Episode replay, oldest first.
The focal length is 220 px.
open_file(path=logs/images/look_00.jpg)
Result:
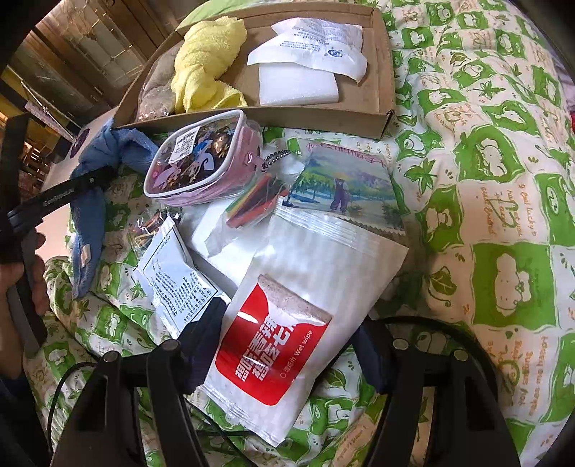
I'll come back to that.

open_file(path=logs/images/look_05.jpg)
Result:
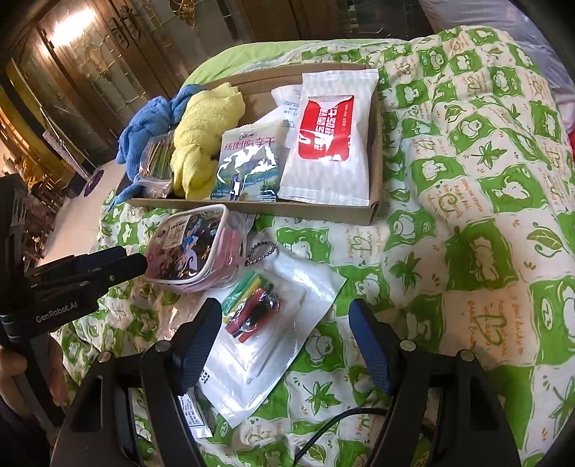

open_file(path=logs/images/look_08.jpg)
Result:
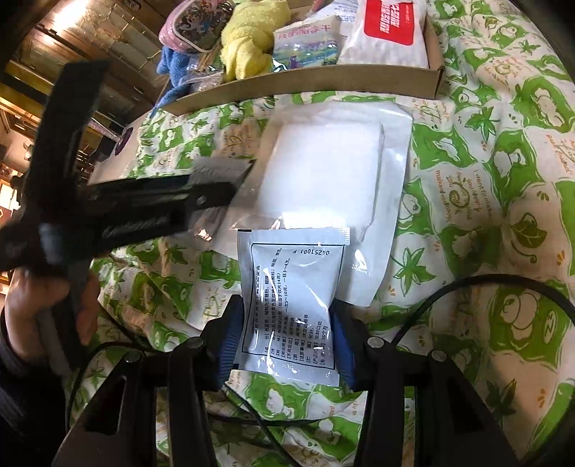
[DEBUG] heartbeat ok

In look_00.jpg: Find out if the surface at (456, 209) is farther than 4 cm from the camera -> Yes.
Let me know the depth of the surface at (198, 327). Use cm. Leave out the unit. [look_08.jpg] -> 14.5
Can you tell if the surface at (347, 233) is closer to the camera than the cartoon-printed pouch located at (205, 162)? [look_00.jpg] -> Yes.
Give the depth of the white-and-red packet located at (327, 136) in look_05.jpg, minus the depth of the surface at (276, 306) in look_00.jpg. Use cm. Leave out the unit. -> 5.4
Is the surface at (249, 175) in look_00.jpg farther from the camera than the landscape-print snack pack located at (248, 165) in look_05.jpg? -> No.
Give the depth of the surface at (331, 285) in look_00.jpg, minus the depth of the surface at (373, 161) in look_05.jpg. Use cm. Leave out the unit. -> -5.8
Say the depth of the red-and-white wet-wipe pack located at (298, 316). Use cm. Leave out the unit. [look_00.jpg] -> 8.9
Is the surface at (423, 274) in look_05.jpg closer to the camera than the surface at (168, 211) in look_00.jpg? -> Yes.
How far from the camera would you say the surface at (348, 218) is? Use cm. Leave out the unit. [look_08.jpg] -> 11.9
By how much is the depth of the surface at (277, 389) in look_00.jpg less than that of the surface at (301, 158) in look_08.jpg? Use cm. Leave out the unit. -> 5.2
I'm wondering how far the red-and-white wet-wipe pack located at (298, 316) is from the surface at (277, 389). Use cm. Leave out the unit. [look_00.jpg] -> 3.6
